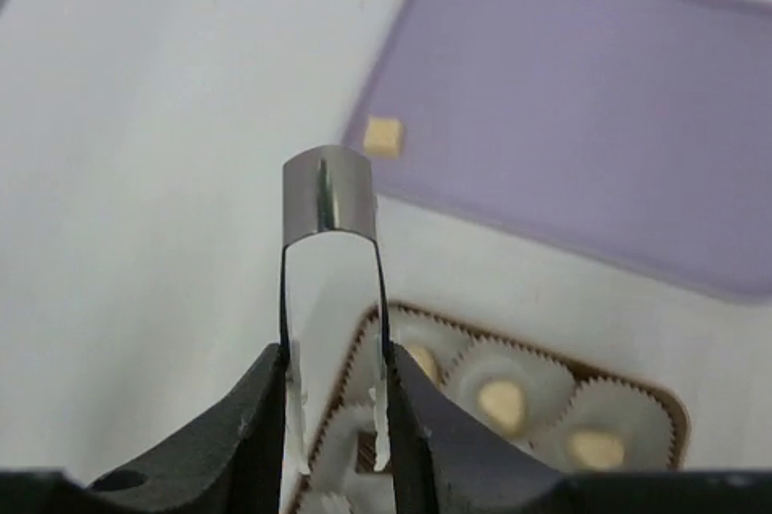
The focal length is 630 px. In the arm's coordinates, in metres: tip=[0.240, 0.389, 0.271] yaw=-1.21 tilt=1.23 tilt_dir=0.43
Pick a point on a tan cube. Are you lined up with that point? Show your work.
Tan cube: at (384, 132)
Going straight down, the gripper lands at: (410, 453)
Gap right in the picture ≈ -0.008 m
Gap up in the picture ≈ 0.217 m
Picture right, in the arm's axes = (cos(yaw), sin(yaw)) = (cos(-1.21), sin(-1.21)) = (0.353, -0.936)
Picture up, in the arm's axes = (-sin(yaw), cos(yaw)) = (0.936, 0.353)
Move = gap right × picture right + gap up × picture up = -0.008 × (0.353, -0.936) + 0.217 × (0.936, 0.353) = (0.200, 0.084) m
New position = tip + move = (0.240, 0.389) + (0.200, 0.084) = (0.440, 0.473) m
Length of the move = √(0.200² + 0.084²) = 0.217 m
Lined up (within 0.02 m)? 0.217 ≥ 0.02, so no
